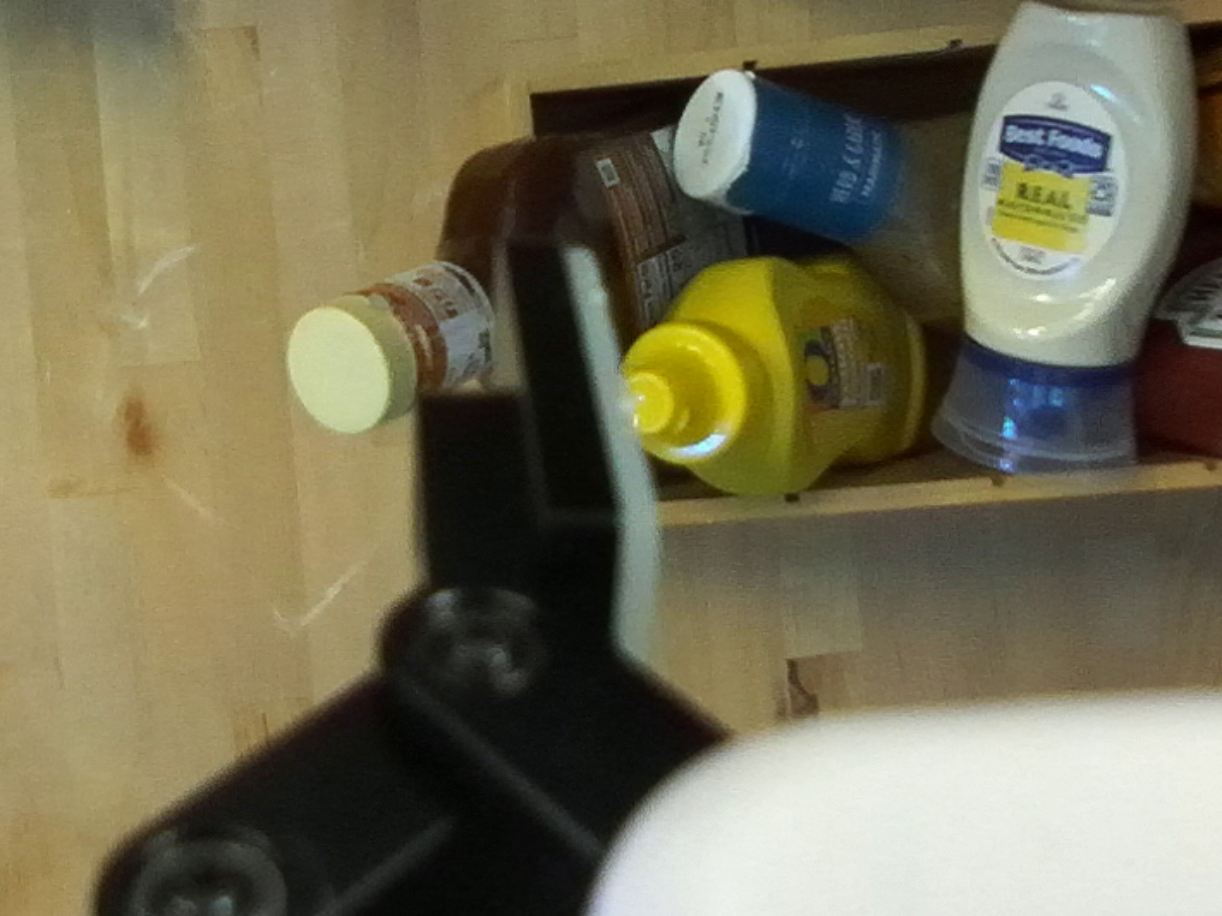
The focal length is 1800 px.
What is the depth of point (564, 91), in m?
0.565
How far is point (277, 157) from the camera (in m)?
0.624
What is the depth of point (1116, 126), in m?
0.505
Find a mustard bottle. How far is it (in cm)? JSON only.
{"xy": [774, 378], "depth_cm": 52.2}
